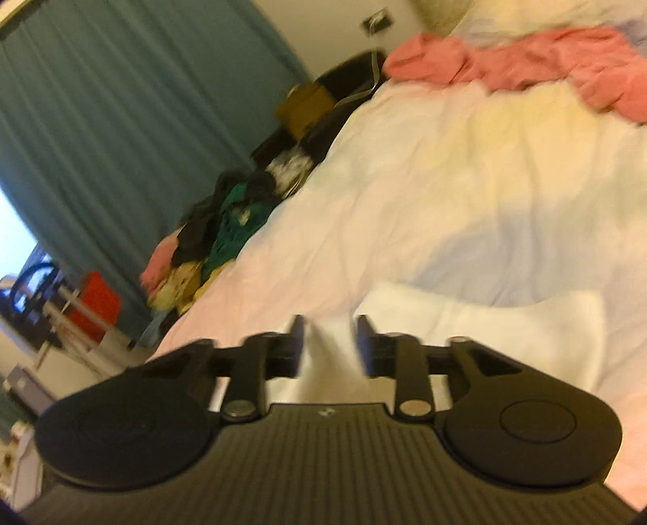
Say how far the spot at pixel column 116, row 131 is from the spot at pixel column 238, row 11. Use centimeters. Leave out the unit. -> 109
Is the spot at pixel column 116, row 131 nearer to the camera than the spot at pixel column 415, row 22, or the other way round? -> spot at pixel column 415, row 22
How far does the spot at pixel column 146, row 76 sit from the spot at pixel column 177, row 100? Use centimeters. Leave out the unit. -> 25
